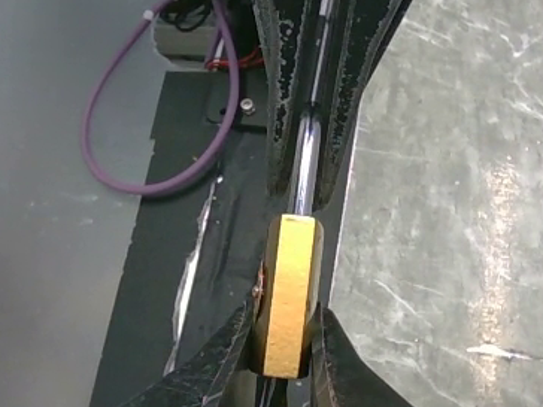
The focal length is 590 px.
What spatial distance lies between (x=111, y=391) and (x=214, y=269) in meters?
0.113

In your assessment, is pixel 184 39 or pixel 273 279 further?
pixel 184 39

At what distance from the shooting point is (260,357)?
0.371ft

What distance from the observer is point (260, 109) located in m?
0.480

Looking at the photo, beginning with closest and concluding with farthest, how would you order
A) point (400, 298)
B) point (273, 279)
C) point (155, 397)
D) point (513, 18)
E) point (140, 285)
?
point (155, 397) < point (273, 279) < point (400, 298) < point (140, 285) < point (513, 18)

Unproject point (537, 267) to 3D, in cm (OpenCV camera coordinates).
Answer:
(18.9, 4.5, 40.3)

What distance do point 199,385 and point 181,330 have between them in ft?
1.123

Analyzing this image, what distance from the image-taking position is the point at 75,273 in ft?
1.495

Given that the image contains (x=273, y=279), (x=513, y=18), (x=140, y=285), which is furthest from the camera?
(x=513, y=18)

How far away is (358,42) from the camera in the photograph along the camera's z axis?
122mm

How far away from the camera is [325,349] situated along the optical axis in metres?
0.108

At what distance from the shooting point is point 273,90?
13.2 centimetres

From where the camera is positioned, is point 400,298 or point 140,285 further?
point 140,285

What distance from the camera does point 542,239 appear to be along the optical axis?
0.411 m

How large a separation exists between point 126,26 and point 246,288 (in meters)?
0.272

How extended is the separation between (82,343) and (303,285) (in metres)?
0.362

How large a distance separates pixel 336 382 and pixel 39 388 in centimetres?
39.2

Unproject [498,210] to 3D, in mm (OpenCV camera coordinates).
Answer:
(168, 6, 424)

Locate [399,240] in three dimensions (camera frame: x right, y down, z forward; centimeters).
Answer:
(9.4, 2.8, 42.8)

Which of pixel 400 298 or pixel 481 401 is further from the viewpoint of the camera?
pixel 400 298

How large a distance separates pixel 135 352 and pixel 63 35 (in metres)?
0.303

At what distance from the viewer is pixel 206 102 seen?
0.495 metres

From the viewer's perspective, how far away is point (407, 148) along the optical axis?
45.7 cm
